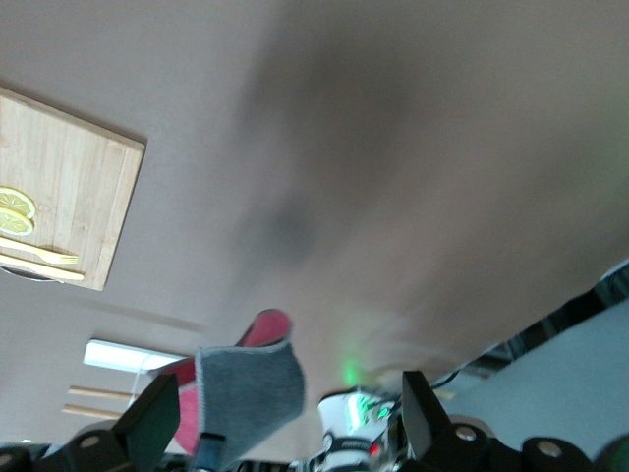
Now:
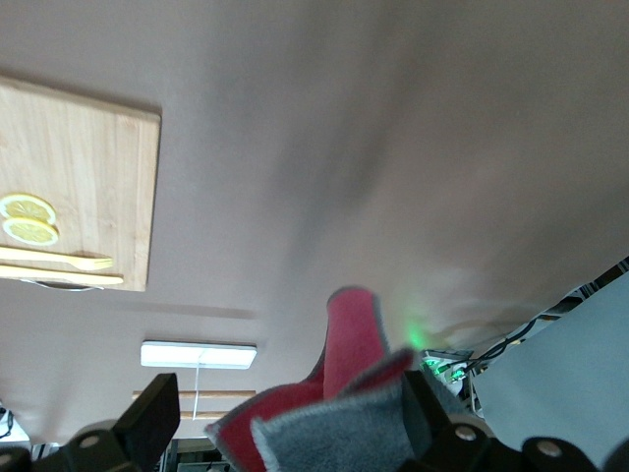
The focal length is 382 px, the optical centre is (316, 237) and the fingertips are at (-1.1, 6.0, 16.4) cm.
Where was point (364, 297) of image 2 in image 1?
[281, 321]
